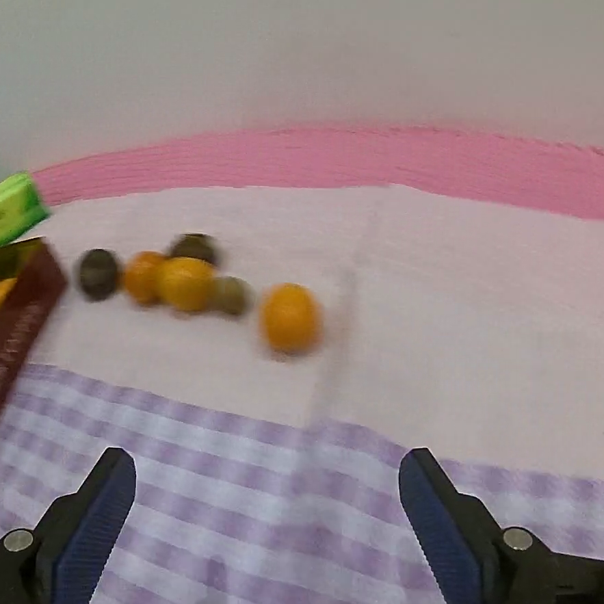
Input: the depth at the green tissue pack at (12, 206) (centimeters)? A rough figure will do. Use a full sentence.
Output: The estimated depth of the green tissue pack at (12, 206) from the camera is 45cm.
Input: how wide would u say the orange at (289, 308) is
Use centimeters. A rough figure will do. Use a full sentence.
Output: The physical width of the orange at (289, 308) comes out to 3cm.
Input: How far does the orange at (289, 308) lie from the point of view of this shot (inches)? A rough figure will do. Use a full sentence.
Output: The estimated depth of the orange at (289, 308) from the camera is 9in.
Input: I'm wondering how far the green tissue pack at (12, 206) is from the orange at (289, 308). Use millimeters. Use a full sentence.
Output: The actual distance between the orange at (289, 308) and the green tissue pack at (12, 206) is close to 423mm.
